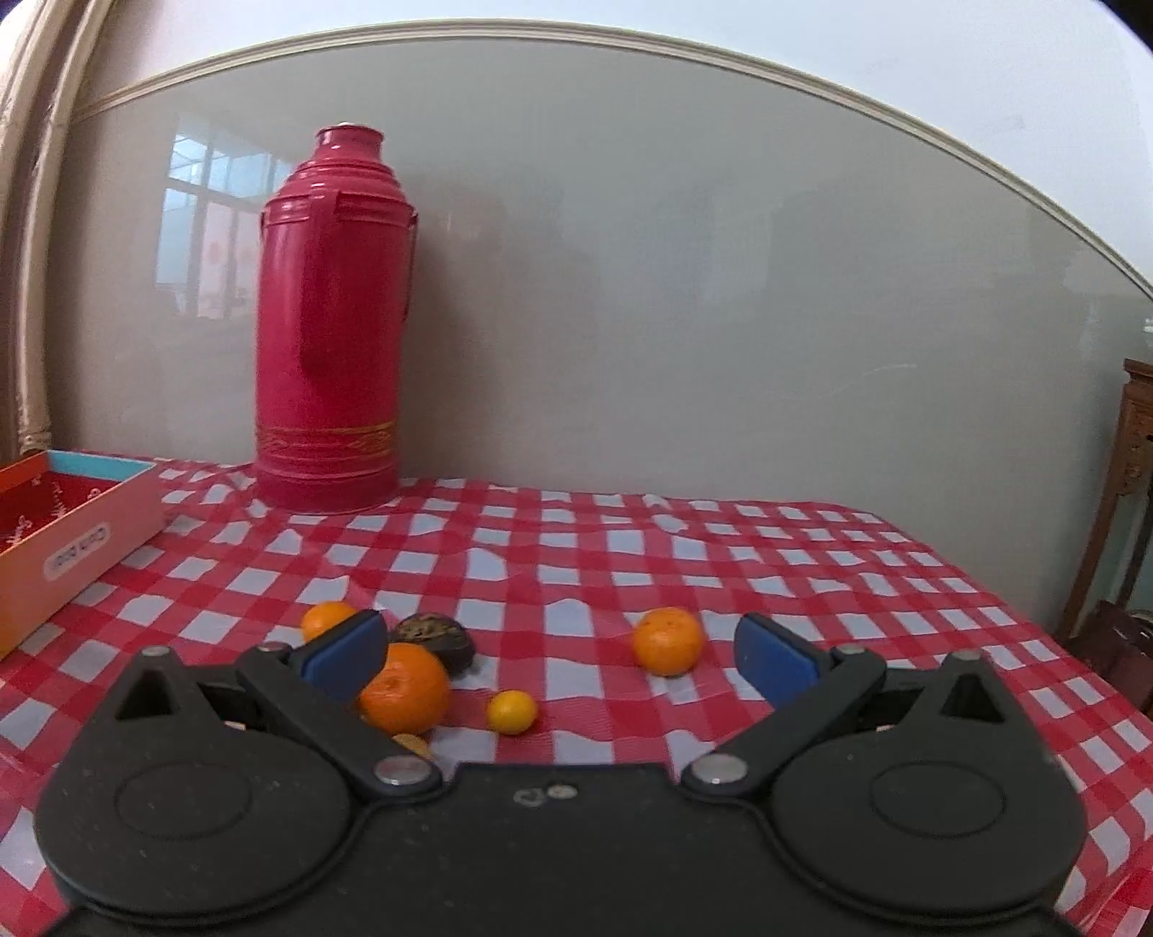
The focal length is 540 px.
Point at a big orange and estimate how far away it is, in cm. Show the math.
Pixel: (670, 636)
Endpoints: (669, 607), (669, 676)
Span in pixels = 676 - 607 = 69 px
Physical span ≈ 3.8 cm
Distance from the camera = focal length × physical span / span in pixels = 540 × 3.8 / 69 = 29.7 cm
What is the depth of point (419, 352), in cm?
55.6
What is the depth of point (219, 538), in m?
0.37
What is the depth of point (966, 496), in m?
0.63
